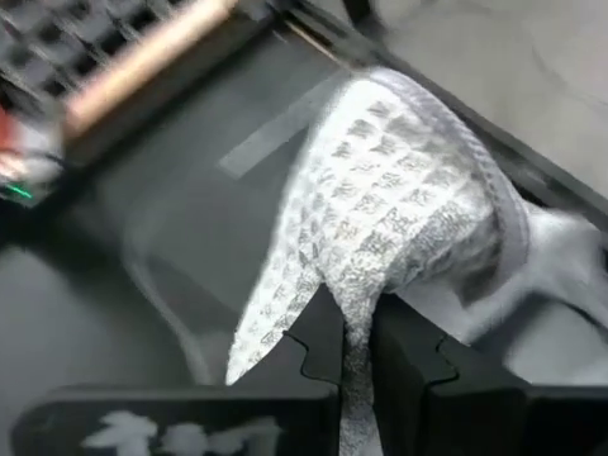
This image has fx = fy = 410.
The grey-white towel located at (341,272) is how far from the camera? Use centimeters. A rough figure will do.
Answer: 9 cm
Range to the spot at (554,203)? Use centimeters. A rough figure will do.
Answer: 20 cm
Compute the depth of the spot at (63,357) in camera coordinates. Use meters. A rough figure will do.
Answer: 0.31 m
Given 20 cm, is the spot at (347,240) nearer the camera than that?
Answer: yes
